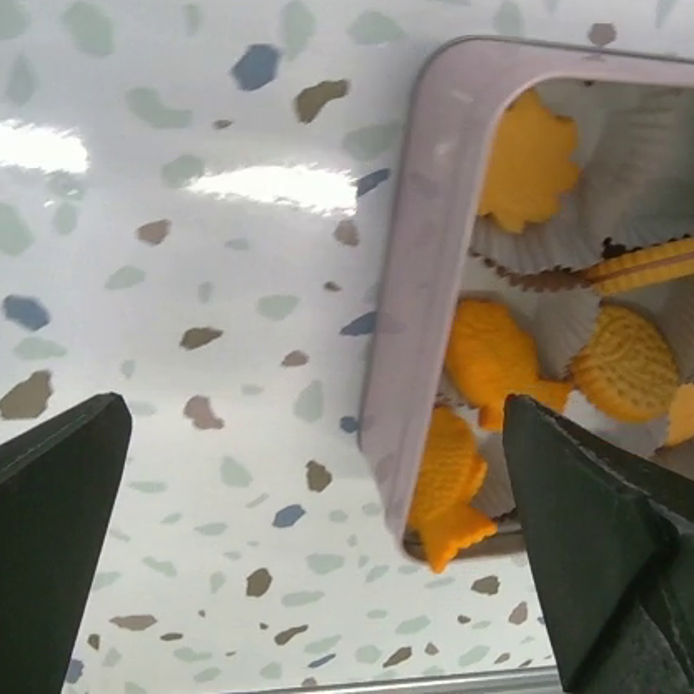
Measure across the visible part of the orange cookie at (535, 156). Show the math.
Actual size ≈ 4.1 cm
Edges: (519, 232), (546, 108)
Size in pixels = √((546 − 519)² + (232 − 108)²) = 127 px
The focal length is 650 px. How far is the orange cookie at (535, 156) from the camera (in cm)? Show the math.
Depth = focal length × actual size ÷ size in pixels = 650 × 4.1 ÷ 127 = 21.0 cm
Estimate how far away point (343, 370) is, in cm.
26.3
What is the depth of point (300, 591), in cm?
32.4
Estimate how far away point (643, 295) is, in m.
0.262
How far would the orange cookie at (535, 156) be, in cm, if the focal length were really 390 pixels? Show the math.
Depth = focal length × actual size ÷ size in pixels = 390 × 4.1 ÷ 127 = 12.6 cm
